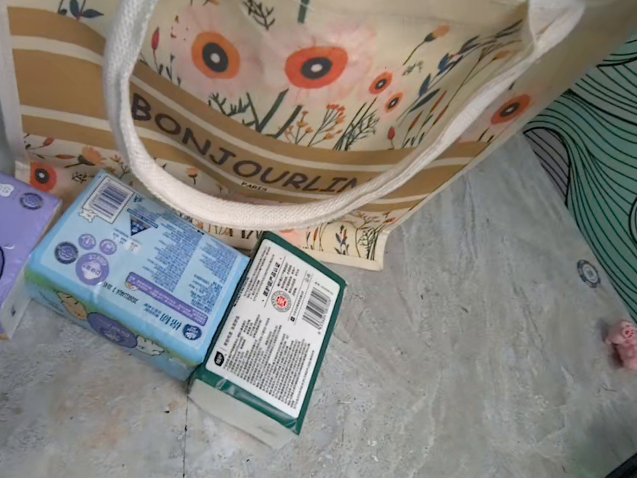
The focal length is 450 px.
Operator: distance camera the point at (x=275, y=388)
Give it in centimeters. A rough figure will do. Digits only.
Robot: 32
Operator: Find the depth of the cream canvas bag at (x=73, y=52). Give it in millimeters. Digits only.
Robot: 260
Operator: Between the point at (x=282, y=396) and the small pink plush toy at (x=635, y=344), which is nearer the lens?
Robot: point at (x=282, y=396)
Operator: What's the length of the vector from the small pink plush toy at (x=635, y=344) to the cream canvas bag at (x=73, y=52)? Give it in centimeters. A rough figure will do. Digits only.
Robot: 68
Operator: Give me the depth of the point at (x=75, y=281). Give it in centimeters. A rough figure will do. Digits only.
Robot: 29
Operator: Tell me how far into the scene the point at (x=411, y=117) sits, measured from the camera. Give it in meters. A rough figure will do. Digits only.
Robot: 0.31
